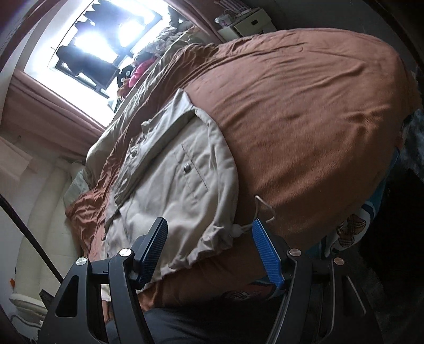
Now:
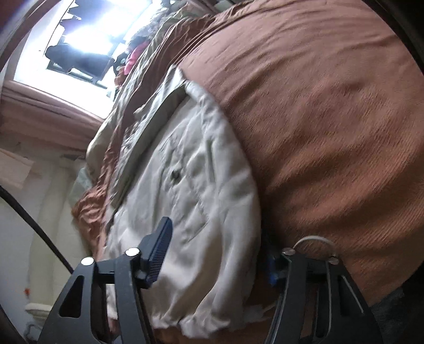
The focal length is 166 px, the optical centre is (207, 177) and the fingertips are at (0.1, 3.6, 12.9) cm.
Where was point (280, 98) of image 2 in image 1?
[253, 124]
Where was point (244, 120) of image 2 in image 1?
[233, 136]
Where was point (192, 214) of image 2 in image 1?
[198, 188]
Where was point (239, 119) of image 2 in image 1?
[230, 135]
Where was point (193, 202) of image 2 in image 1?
[201, 183]
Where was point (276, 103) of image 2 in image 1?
[251, 127]
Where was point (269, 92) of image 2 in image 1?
[248, 120]
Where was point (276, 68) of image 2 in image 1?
[254, 105]
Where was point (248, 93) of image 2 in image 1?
[236, 120]
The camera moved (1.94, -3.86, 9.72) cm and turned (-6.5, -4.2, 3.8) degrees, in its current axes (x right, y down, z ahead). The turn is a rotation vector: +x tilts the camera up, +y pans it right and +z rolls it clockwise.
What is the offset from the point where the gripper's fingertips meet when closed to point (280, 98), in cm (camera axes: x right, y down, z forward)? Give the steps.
Match in image 1: (253, 124)
Lens distortion: too large to triangulate
Estimated depth ≈ 11.0 cm
Right of the camera ≈ 5.7 cm
Down from the camera ≈ -6.1 cm
Offset = (right, down, depth) − fingertips = (5.7, -6.1, 11.0) − (0.1, 3.6, 12.9) = (5.6, -9.7, -1.9) cm
Would closing now pinch that exact spot? no
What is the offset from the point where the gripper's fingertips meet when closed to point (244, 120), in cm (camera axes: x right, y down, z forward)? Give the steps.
Match in image 1: (233, 136)
Lens distortion: small
Without the rotation = (233, 136) rotated by (6.5, 4.2, -3.8) degrees = (243, 112)
Shift in y = 112 − 120 = -8 px, too small to triangulate
Estimated depth ≈ 13.5 cm
Right of the camera ≈ 3.2 cm
Down from the camera ≈ -4.9 cm
Offset = (right, down, depth) − fingertips = (3.2, -4.9, 13.5) − (0.1, 3.6, 12.9) = (3.1, -8.5, 0.6) cm
Would closing now pinch that exact spot? no
